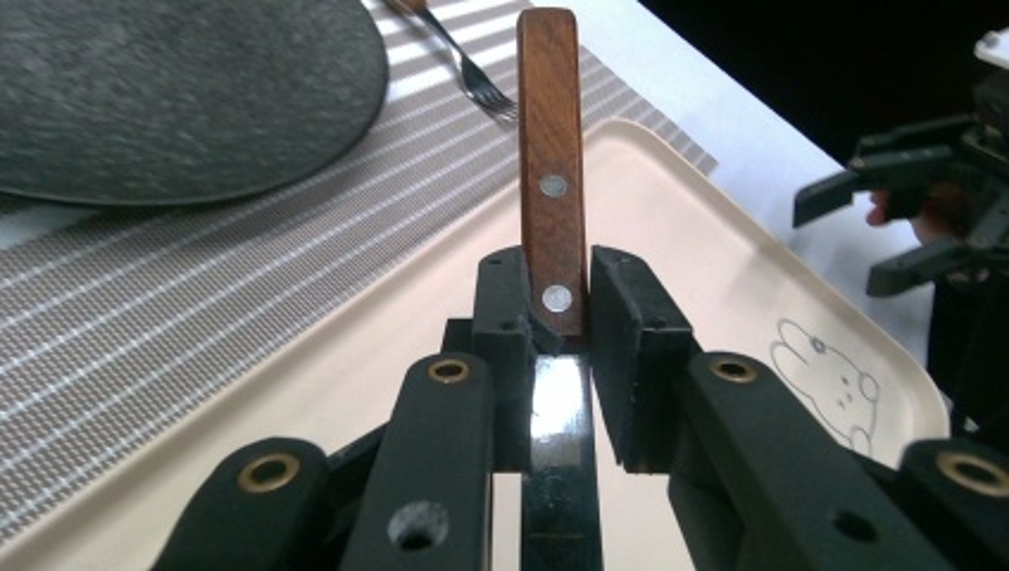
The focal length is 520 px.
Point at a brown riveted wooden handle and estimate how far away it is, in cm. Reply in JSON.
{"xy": [548, 29], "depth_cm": 12.8}
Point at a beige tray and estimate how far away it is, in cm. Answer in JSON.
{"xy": [762, 308], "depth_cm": 30.2}
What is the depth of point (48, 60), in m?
0.19
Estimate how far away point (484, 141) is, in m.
0.29
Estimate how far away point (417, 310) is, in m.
0.21
